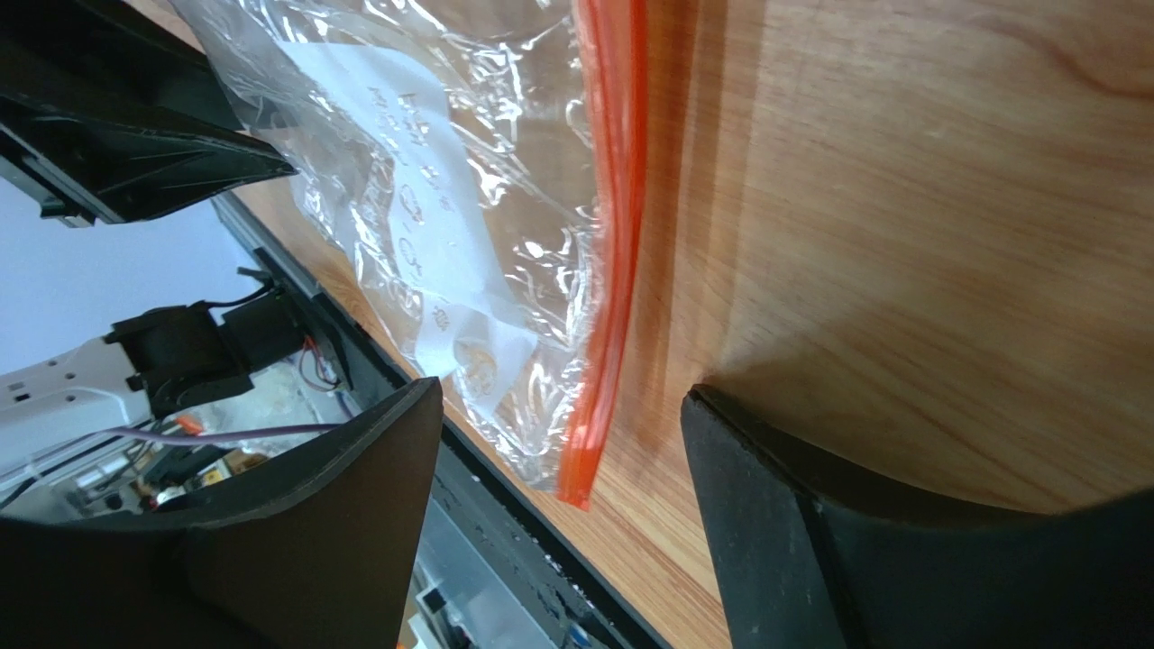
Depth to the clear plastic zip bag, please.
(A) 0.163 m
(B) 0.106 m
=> A
